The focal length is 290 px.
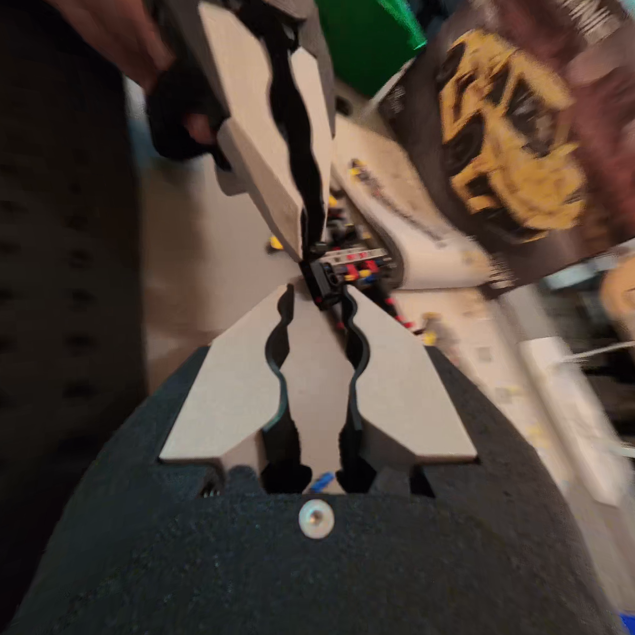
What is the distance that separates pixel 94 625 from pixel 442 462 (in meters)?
0.062

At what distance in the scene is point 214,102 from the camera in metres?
0.115

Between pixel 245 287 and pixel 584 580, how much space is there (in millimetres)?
199

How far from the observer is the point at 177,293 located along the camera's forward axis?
0.180 meters

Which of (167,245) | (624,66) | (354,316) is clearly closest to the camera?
(354,316)

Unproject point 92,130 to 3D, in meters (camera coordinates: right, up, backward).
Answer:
(-0.128, 0.106, -0.169)

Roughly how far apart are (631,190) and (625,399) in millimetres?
2305

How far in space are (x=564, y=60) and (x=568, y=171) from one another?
0.402 feet

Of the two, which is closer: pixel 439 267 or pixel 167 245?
pixel 167 245

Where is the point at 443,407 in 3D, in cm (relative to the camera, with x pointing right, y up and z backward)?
(3.2, -2.3, -7.3)

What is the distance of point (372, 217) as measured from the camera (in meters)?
0.309

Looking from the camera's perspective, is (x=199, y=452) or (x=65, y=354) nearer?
(x=199, y=452)

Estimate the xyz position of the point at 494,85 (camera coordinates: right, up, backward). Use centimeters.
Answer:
(23.6, 30.9, -38.6)

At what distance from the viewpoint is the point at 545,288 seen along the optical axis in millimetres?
2949

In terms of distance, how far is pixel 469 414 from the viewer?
7.1 centimetres

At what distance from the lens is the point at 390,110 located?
491 millimetres

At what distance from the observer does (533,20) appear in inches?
13.68

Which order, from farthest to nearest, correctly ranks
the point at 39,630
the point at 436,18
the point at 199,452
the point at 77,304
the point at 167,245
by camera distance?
the point at 436,18 > the point at 167,245 > the point at 77,304 > the point at 199,452 > the point at 39,630

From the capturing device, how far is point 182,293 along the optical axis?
18.2 cm

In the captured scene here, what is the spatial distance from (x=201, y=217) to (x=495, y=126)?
1.367 feet

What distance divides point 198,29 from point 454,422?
158 mm

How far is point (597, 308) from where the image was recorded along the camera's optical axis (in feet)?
9.633

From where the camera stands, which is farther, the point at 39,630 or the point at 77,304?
the point at 77,304
